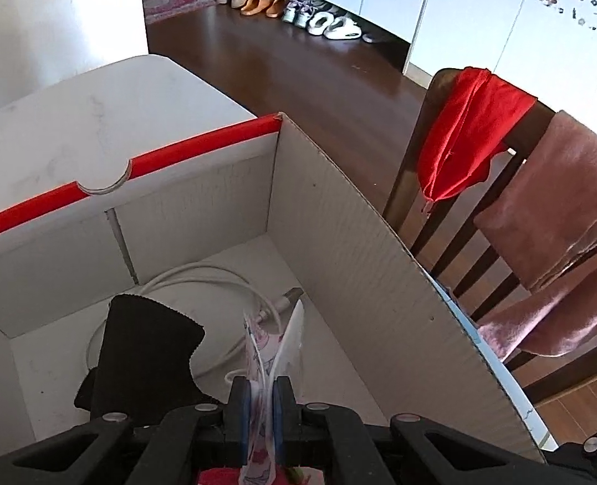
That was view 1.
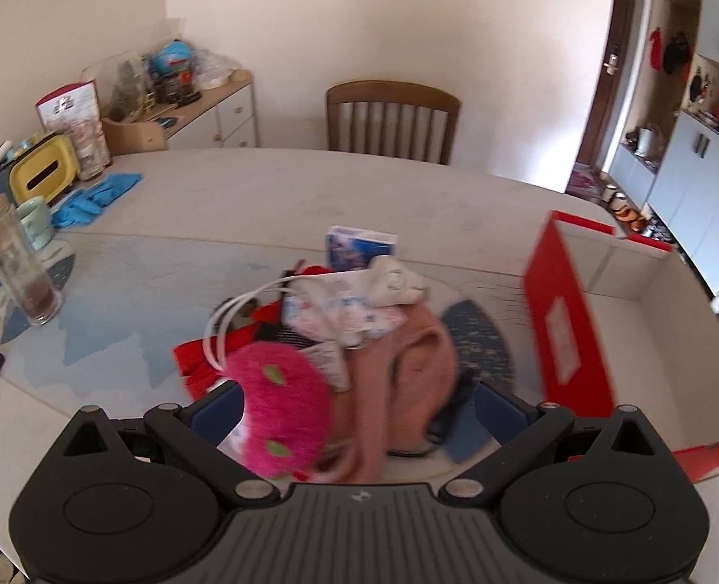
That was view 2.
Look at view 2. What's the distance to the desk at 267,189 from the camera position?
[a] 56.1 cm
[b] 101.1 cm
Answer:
[a]
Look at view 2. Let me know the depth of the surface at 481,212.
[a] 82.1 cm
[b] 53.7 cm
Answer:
[b]
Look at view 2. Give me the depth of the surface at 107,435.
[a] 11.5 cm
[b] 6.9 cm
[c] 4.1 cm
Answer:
[b]
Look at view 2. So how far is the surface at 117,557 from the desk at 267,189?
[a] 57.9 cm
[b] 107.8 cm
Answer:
[a]
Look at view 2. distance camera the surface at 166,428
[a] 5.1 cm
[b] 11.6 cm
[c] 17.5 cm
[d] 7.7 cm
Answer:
[d]
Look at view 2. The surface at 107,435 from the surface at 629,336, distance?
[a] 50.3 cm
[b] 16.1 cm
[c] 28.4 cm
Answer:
[a]
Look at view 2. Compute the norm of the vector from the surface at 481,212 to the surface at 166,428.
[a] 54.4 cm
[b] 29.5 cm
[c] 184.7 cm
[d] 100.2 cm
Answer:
[a]
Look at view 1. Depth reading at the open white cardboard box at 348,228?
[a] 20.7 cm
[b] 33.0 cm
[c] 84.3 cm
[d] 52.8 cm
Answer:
[a]
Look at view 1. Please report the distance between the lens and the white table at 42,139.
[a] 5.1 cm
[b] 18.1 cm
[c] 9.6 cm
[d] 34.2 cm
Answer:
[d]
